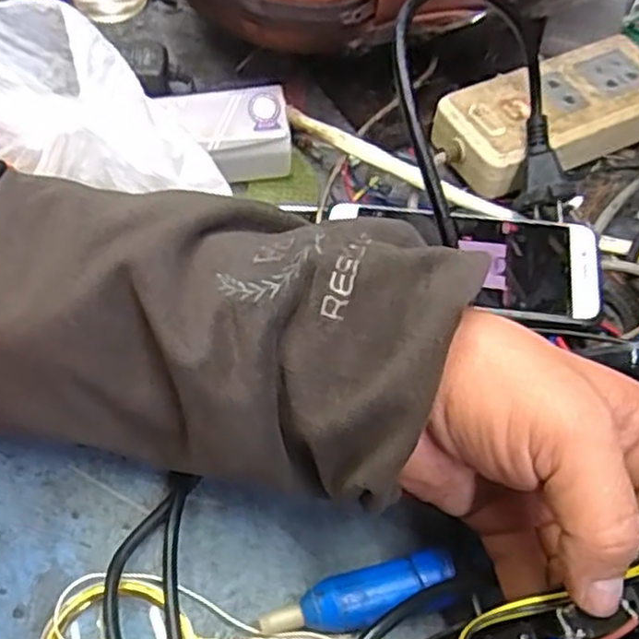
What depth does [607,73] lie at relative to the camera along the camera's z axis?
1.664ft

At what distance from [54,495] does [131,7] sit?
407mm

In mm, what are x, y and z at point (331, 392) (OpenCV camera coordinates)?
(3, 29, 253)

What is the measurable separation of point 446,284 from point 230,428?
0.09m

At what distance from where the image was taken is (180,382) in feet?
0.86

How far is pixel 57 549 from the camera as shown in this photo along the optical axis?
318 mm

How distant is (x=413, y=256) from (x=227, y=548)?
6.62 inches

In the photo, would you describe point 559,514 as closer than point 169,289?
Yes

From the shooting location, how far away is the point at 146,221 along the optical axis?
0.28 meters

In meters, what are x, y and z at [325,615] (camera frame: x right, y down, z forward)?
(0.002, 0.132, 0.292)

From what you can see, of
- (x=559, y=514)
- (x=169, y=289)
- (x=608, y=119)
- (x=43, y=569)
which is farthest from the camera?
(x=608, y=119)

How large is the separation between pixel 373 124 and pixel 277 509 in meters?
0.27

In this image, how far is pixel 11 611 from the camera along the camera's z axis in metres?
0.30

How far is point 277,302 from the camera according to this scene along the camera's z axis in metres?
0.25

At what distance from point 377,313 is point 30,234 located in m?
0.14

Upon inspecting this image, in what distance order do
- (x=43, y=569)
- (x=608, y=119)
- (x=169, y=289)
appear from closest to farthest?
(x=169, y=289), (x=43, y=569), (x=608, y=119)

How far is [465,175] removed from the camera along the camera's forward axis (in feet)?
1.58

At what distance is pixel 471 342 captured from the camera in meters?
0.24

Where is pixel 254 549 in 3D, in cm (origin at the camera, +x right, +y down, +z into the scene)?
(-3.3, 11.4, 32.7)

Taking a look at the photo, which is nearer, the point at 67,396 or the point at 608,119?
the point at 67,396

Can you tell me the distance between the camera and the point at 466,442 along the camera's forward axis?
23.9 cm

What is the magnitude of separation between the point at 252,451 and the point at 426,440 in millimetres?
67
